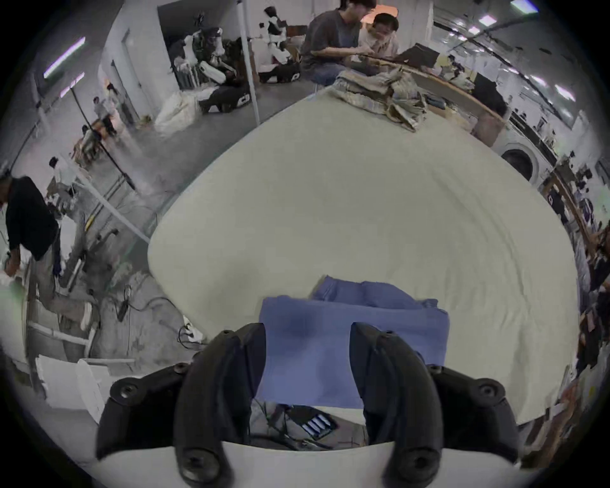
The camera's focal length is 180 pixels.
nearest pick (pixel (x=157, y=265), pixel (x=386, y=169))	pixel (x=157, y=265)
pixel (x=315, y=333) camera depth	20.7 centimeters
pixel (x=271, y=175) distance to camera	35.0 centimeters
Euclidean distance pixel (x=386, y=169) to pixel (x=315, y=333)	35.4 centimeters
